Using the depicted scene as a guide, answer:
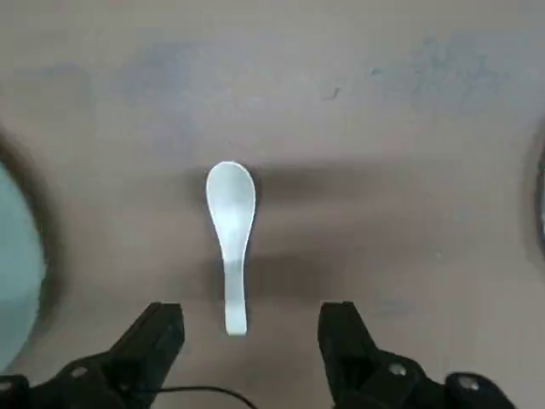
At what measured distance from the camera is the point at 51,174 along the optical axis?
9.90 inches

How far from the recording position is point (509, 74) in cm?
23.7

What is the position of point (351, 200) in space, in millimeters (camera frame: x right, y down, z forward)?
(59, -6, 256)

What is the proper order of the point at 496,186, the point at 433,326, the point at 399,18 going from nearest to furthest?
the point at 399,18 → the point at 496,186 → the point at 433,326

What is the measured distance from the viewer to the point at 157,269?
0.27 m

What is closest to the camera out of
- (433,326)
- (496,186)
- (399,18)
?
(399,18)

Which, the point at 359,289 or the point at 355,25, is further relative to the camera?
the point at 359,289

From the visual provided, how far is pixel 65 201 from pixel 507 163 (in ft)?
1.13

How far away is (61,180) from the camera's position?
9.93 inches

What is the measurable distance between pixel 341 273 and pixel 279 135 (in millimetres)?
121

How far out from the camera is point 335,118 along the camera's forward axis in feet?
0.80

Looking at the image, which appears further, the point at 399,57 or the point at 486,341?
the point at 486,341

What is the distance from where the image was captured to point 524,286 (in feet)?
0.89

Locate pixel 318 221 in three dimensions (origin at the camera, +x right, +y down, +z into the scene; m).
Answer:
(0.034, 0.010, 0.260)

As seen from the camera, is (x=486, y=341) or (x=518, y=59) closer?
(x=518, y=59)

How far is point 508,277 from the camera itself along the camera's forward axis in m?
0.27

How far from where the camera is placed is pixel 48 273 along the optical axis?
10.57 inches

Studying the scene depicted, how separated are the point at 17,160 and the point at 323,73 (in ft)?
0.79

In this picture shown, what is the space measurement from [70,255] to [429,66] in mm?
313

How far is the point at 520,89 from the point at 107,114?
0.30 meters

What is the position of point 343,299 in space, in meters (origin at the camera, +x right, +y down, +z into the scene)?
(0.057, 0.076, 0.273)

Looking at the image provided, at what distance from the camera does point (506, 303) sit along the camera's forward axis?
0.28 metres

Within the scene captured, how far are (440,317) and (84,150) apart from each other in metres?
0.32
